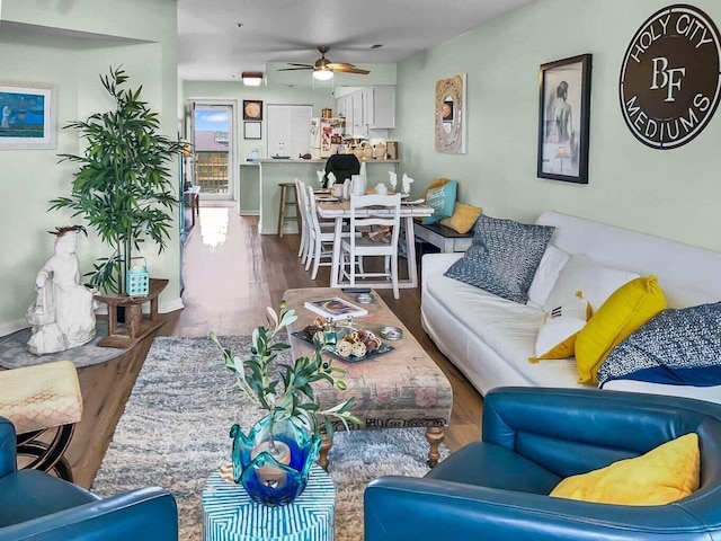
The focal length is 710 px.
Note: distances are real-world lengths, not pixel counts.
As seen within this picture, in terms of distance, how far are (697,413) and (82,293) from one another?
3848 millimetres

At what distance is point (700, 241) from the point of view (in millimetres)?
3416

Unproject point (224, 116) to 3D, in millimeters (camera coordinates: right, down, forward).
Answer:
(-2816, -3190, 14703)

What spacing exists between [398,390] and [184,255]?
593 cm

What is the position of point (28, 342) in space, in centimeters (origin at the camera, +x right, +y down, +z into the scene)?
(-212, 46, 452)

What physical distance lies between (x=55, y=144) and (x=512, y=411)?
4.20m

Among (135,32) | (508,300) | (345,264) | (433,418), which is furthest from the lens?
(345,264)

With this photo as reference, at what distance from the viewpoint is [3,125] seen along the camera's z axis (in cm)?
477

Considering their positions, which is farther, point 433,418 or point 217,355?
point 217,355

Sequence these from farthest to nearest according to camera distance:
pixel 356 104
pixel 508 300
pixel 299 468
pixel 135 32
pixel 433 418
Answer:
pixel 356 104 → pixel 135 32 → pixel 508 300 → pixel 433 418 → pixel 299 468

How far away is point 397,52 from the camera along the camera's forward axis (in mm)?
8320

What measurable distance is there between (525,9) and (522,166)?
3.90 ft

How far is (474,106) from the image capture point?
6.59 meters

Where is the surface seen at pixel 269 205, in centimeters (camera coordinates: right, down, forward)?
(-127, -91, 995)

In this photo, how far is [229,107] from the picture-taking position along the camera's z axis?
14.1 metres

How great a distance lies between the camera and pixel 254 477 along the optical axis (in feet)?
5.71

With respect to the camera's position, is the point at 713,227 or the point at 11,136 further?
the point at 11,136

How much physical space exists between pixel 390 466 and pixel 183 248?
6195mm

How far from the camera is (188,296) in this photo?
6.11 meters

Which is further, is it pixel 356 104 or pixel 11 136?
pixel 356 104

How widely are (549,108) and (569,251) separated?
1.31m

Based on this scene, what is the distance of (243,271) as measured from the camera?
288 inches

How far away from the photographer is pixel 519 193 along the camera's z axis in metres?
5.59
